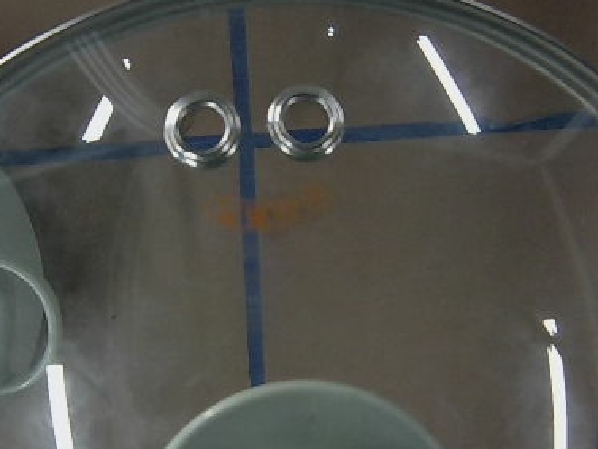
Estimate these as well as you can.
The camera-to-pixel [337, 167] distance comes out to 45 cm.
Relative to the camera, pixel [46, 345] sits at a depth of 39 cm.
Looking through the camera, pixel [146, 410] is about 44 cm away.
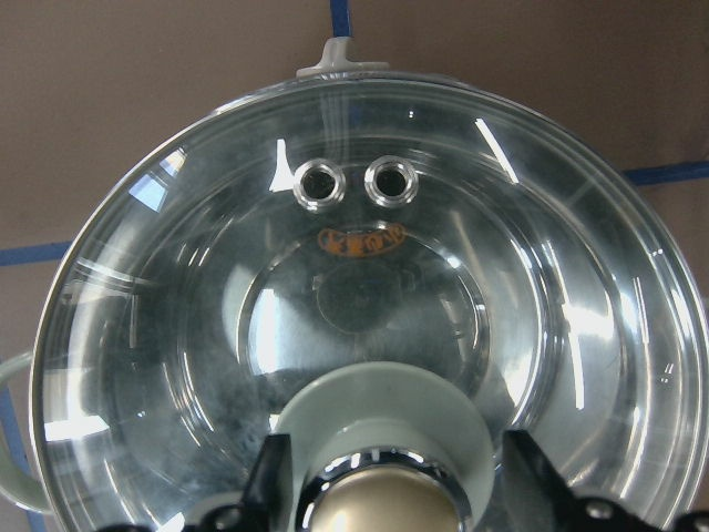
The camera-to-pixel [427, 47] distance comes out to 29 cm.
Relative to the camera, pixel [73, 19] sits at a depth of 28 cm.
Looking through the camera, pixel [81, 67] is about 29 cm away.
